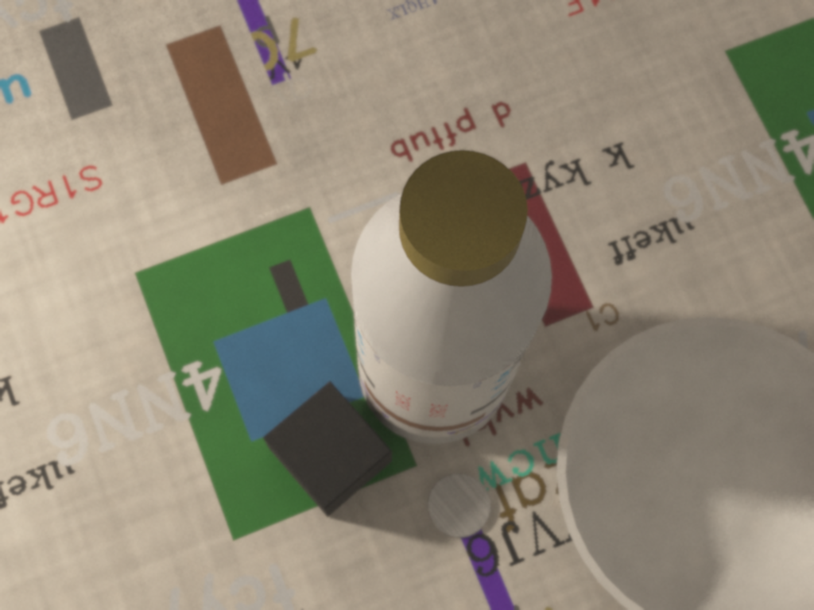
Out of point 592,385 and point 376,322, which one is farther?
point 592,385

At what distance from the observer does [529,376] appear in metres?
0.450

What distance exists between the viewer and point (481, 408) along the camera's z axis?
39.4 centimetres

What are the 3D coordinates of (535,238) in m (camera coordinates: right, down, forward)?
(0.034, -0.018, 0.328)

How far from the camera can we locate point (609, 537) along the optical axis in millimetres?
423

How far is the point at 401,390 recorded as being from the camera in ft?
1.204

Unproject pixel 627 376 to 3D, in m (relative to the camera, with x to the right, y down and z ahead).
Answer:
(0.078, 0.025, 0.431)

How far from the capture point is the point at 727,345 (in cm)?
43.1

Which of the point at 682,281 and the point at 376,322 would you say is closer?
the point at 376,322

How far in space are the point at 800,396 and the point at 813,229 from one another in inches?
2.88

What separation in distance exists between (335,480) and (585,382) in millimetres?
91

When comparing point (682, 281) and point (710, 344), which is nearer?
point (710, 344)

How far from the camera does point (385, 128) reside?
47.5 centimetres

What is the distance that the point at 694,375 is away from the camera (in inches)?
17.29

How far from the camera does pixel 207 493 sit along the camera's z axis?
0.436 meters

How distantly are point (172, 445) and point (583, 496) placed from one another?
0.147 m
